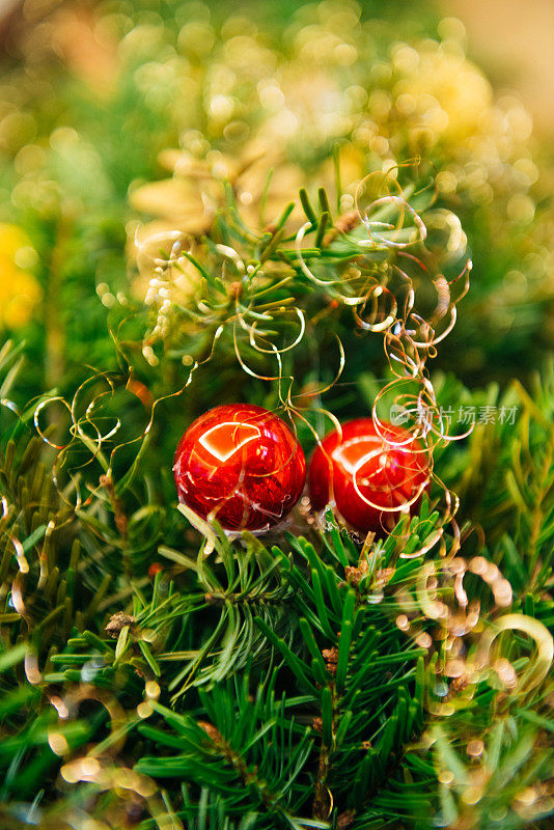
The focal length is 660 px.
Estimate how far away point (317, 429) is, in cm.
14.4
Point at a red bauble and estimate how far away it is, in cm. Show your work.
Position in the image: (240, 467)
Endpoints: (178, 442), (301, 492)
Apparent size = sqrt((301 - 178)^2 + (492 - 442)^2) = 133 px
Actual size ≈ 2.5 cm
Depth = focal length * actual size / apparent size = 660 * 2.5 / 133 = 12.4 cm
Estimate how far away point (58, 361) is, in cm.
16.3
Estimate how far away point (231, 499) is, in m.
0.123
